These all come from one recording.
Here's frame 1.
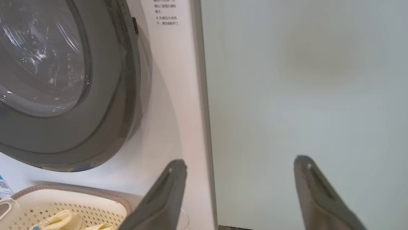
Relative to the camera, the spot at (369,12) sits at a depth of 0.281 meters.
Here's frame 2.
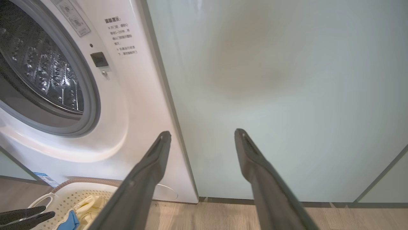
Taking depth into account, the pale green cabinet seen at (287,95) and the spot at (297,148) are 0.121 meters apart.
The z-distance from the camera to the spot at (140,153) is 0.351 meters.
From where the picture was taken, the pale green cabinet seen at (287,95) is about 0.224 meters away.
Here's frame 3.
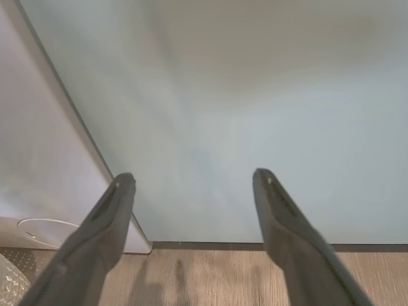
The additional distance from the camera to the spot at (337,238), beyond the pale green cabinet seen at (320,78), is 0.179 meters.
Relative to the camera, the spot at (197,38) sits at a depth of 0.148 meters.
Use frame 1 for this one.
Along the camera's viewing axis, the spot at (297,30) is 0.312 meters out.
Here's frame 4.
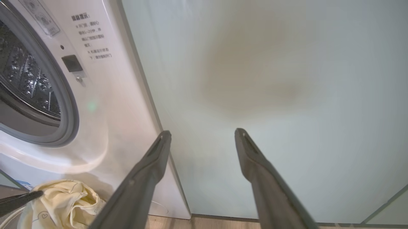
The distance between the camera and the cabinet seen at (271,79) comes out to 0.168 meters.
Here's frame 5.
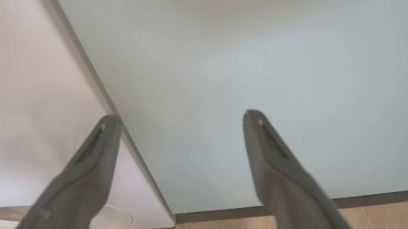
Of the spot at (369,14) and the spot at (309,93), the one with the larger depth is the spot at (309,93).
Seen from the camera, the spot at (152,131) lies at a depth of 0.308 meters.
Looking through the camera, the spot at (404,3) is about 0.216 meters away.
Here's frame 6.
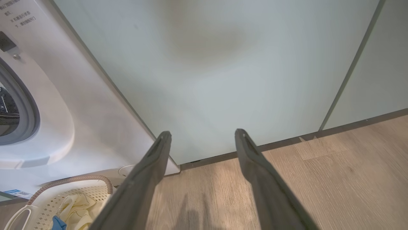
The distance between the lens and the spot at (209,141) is 0.390 meters.
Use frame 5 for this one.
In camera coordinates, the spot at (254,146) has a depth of 0.095 meters.
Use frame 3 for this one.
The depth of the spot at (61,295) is 0.060 meters.
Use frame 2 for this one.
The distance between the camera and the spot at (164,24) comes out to 0.185 meters.
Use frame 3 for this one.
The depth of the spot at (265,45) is 0.151 meters.
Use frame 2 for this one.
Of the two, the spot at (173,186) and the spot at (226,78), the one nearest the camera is the spot at (226,78).
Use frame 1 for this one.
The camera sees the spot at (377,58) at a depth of 0.301 meters.
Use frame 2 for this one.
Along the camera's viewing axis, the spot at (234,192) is 0.409 meters out.
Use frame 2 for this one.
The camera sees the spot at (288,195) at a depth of 0.062 meters.
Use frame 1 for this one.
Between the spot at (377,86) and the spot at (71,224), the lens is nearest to the spot at (377,86).
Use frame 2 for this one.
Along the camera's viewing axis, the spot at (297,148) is 0.286 meters out.
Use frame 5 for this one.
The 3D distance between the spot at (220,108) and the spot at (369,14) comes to 0.142 meters.
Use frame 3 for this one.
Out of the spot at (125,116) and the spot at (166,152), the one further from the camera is the spot at (166,152).
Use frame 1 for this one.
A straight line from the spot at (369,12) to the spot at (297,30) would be 0.081 meters long.
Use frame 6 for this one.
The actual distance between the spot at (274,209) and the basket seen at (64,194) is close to 0.620 meters.
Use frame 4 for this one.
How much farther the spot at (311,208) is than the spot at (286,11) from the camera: 0.191 meters.
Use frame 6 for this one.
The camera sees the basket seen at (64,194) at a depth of 0.447 meters.
